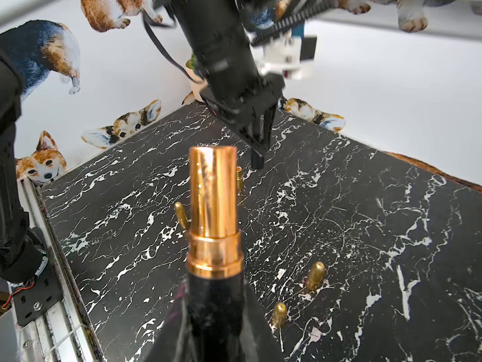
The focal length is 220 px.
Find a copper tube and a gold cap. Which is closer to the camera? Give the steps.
Copper tube: at (216, 256), depth ≈ 6.5 cm
Gold cap: at (317, 271), depth ≈ 33.2 cm
Compare the depths: 6.5 < 33.2
Closer to the camera: copper tube
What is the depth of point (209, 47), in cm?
20.6
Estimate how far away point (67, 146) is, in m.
0.679
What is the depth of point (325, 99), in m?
0.645
